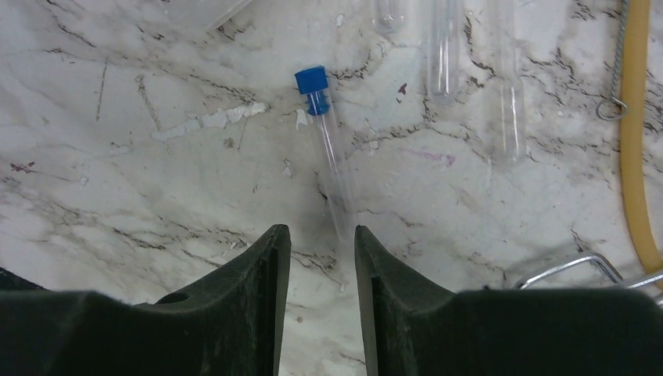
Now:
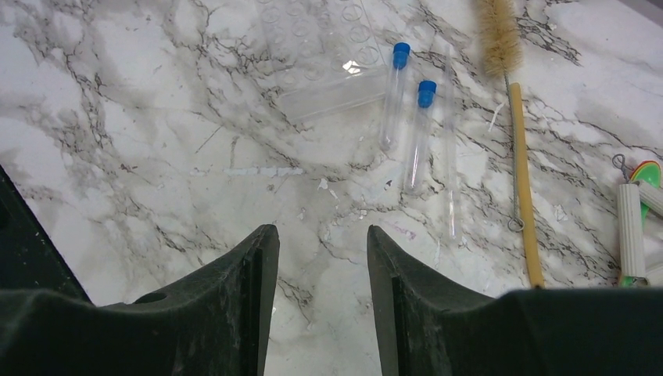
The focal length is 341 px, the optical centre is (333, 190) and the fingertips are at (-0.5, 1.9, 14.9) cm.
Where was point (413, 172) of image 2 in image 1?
[440, 64]
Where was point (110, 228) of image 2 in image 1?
[62, 244]
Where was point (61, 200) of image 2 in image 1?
out of view
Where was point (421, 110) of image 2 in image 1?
out of view
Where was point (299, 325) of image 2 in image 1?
[330, 289]
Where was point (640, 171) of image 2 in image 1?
out of view
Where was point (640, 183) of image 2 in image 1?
out of view
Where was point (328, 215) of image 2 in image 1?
[324, 160]
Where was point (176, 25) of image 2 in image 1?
out of view
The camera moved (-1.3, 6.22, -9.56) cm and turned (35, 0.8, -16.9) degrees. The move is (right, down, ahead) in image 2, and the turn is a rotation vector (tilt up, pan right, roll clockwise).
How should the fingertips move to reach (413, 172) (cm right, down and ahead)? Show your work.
Match in image 1: (440, 64)
Lens distortion: small
With the camera's turn undone = (440, 64) rotated by (-35, -0.8, 16.9) degrees = (435, 313)
Disparity in y = 313 − 172 = 141 px
Pixels from centre = 313 − 190 = 123 px
Depth = (focal length × move down − pixels from centre × move ahead) ÷ disparity = (341 × 6.22 − 123 × (-9.56)) ÷ 141 = (2121.02 − (-1175.88)) ÷ 141 = 3296.9 ÷ 141 = 23.4 cm
Right of the camera = (x − centre x) × depth ÷ focal length = (413 − 333) × 23.4 ÷ 341 = 5.5 cm
Down from the camera = (y − centre y) × depth ÷ focal length = (172 − 190) × 23.4 ÷ 341 = -1.2 cm
Offset = (right, down, depth) − fingertips = (5.5, -1.2, 23.4) − (-0.5, 1.9, 14.9) = (6.0, -3.1, 8.5) cm
Would the fingertips close on that exact spot? no
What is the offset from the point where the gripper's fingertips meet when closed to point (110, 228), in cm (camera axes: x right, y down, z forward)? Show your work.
Match in image 1: (62, 244)
Lens distortion: small
With the camera's turn undone = (62, 244) rotated by (-35, -0.8, 16.9) degrees = (-57, 391)
Disparity in x = -57 − 110 = -167 px
Pixels from centre = -57 − 333 = -390 px
Depth = (focal length × move right − pixels from centre × move ahead) ÷ disparity = (341 × (-1.3) − (-390) × (-9.56)) ÷ (-167) = (-443.3 − 3728.4) ÷ (-167) = -4171.7 ÷ (-167) = 25.0 cm
Right of the camera ≈ -16.6 cm
Down from the camera ≈ 2.8 cm
Offset = (right, down, depth) − fingertips = (-16.6, 2.8, 25.0) − (-0.5, 1.9, 14.9) = (-16.1, 0.9, 10.1) cm
Would the fingertips close on that exact spot? no
